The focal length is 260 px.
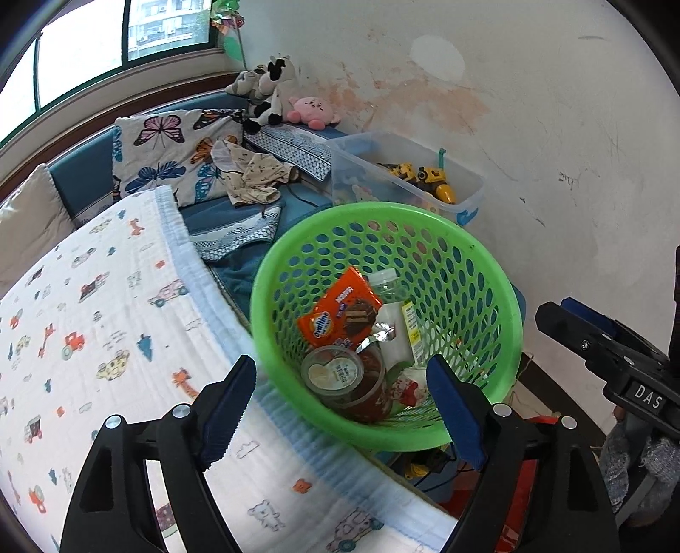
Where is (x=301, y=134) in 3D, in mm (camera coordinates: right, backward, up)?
(-145, -882, 603)

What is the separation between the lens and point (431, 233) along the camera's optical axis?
0.313 m

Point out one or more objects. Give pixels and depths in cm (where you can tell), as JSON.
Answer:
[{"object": "white printed quilt", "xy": [106, 319]}, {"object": "orange snack wrapper", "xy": [335, 310], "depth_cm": 32.7}, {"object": "green perforated basket", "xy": [480, 272], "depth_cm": 28.1}, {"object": "crumpled tissue", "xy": [407, 383], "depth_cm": 31.6}, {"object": "red lidded cup", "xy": [349, 383], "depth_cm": 26.9}, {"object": "clear plastic bottle", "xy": [395, 314]}]

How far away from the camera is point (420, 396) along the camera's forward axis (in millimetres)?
306

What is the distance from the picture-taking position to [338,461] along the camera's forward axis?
6.64 inches

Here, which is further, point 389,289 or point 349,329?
point 389,289

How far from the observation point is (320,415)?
169mm

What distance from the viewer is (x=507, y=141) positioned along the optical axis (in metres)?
0.555

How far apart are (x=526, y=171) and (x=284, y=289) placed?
0.752 metres

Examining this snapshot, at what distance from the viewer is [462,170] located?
27.45 inches

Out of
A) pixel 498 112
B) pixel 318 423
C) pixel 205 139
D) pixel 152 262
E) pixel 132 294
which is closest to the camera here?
pixel 318 423

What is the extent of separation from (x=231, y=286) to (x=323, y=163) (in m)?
0.517

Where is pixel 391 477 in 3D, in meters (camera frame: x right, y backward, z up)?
(0.041, -0.163, -0.147)

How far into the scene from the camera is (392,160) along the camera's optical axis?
0.860 metres

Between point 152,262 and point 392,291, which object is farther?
point 392,291

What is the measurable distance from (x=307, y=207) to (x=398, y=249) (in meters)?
0.596

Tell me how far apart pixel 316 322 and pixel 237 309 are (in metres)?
0.105

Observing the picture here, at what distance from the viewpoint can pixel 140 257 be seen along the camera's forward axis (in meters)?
0.270
